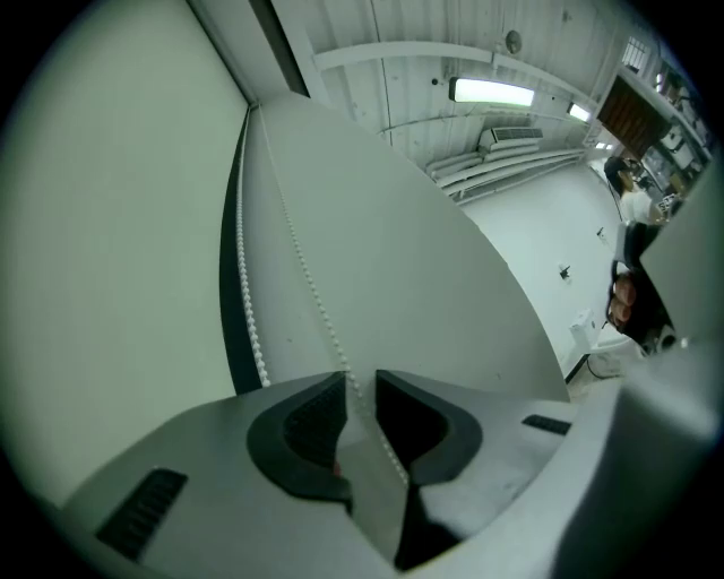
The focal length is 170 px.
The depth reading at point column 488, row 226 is 5.7 ft.
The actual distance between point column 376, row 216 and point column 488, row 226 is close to 7.7 ft.
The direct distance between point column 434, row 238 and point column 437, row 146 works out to 6.9 ft.
